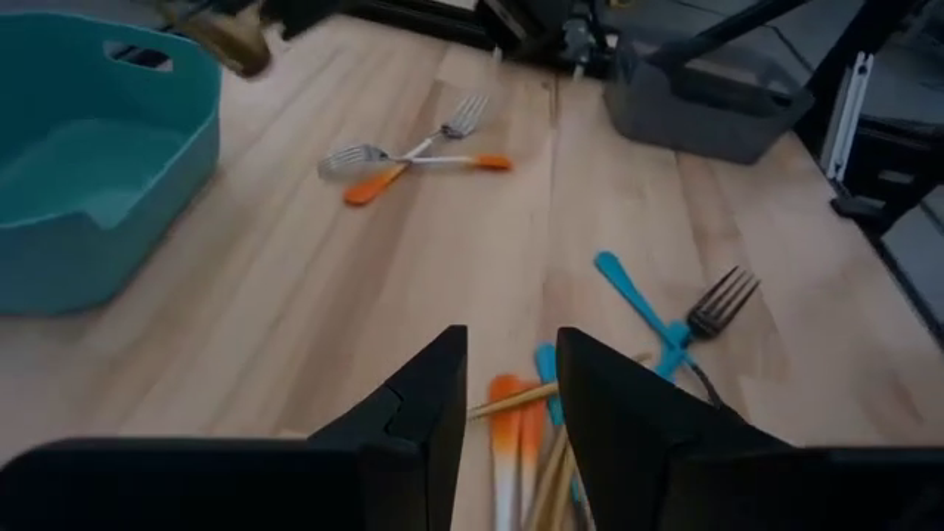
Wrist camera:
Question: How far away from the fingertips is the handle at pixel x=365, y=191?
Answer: 289 mm.

